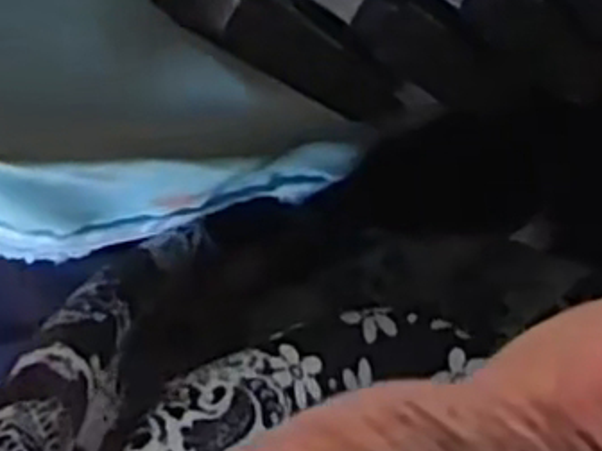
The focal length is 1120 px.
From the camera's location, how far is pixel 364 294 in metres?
0.47

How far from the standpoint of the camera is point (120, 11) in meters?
0.33

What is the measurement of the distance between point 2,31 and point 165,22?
0.165ft

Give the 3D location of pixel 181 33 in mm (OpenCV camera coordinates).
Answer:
(-35, -56, 329)

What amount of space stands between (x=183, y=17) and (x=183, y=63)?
1.5 centimetres

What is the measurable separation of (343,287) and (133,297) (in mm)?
132

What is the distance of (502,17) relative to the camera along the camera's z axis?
31.2cm

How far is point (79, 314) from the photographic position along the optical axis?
1.061 feet

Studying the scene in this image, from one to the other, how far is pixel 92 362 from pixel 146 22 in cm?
9.9

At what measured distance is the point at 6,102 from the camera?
35.1 cm

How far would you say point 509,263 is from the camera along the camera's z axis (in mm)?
438

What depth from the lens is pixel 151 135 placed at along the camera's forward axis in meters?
0.38

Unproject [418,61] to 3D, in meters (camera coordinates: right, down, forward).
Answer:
(0.034, -0.048, 0.323)

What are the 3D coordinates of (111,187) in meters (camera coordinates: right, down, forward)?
(-0.070, -0.015, 0.423)

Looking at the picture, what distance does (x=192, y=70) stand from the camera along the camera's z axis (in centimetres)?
33.7

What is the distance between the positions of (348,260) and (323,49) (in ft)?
0.57

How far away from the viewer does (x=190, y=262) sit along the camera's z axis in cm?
42.0
